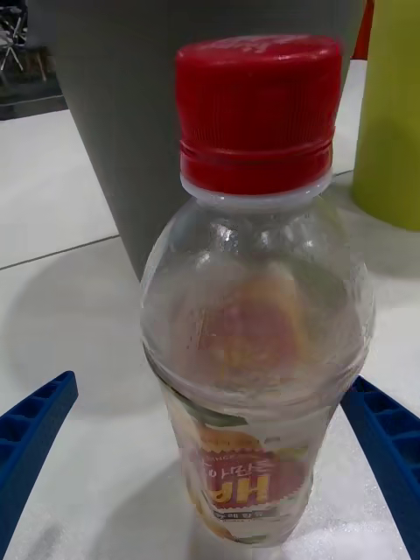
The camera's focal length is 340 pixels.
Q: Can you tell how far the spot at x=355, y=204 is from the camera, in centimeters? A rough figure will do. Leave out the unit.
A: 41
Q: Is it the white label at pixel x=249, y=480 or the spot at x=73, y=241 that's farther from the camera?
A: spot at x=73, y=241
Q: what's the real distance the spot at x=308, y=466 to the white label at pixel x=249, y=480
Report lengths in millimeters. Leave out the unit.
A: 22
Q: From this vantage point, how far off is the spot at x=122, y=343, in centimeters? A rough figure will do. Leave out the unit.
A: 28
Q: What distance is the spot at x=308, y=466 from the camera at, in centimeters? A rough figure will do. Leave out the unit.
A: 12
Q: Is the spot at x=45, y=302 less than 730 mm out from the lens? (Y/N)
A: Y
